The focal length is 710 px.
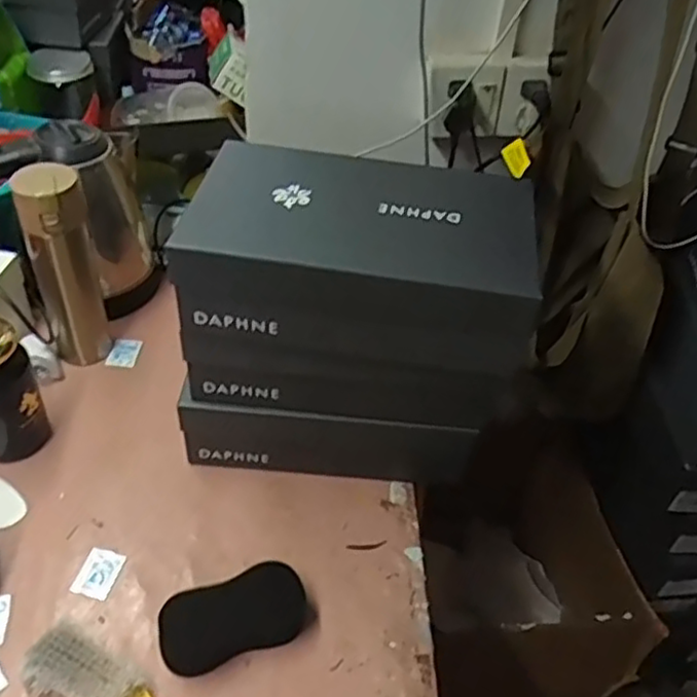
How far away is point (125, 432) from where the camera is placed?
797 mm

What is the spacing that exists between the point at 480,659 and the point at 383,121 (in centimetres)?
78.7

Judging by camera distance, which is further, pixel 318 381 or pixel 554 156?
pixel 554 156

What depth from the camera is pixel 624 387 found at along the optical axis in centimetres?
95.7

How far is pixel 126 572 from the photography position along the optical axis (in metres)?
0.675

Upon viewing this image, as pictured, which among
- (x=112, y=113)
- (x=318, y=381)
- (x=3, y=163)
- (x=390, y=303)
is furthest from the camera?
(x=112, y=113)

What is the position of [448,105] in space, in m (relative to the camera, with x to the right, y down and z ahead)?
(0.112, -0.271, 0.793)

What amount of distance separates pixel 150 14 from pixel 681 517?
3.821 ft

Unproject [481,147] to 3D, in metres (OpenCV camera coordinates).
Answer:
(0.159, -0.240, 0.851)

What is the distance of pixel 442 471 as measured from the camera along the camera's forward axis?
0.765 m

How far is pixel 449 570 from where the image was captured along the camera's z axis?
137.9 cm

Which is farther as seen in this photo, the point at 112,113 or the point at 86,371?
the point at 112,113

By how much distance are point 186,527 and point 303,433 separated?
5.90 inches

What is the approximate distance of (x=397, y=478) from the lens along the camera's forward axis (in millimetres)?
768

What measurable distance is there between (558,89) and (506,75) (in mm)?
62

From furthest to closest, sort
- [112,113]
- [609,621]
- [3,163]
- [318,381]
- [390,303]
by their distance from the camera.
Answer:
1. [112,113]
2. [609,621]
3. [3,163]
4. [318,381]
5. [390,303]

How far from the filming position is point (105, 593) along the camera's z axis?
0.659 metres

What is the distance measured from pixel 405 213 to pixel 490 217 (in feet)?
0.241

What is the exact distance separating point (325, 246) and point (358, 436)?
0.230 metres

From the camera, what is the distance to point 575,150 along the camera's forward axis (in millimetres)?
856

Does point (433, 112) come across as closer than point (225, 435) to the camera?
No

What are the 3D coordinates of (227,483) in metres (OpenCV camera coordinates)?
(-0.128, 0.143, 0.751)

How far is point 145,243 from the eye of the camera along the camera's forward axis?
92.4 cm
